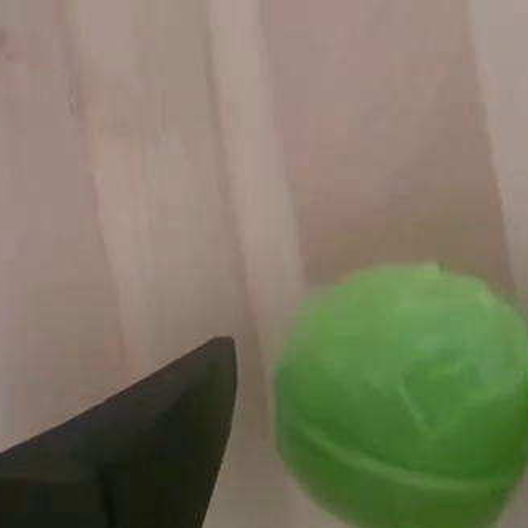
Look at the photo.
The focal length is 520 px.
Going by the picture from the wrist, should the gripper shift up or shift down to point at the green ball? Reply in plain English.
To point straight at the green ball, the robot's hand shifts in its camera picture up.
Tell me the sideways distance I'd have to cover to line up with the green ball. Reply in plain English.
Relative to the jaws, the side-to-side position of the green ball is 0.1 inches right.
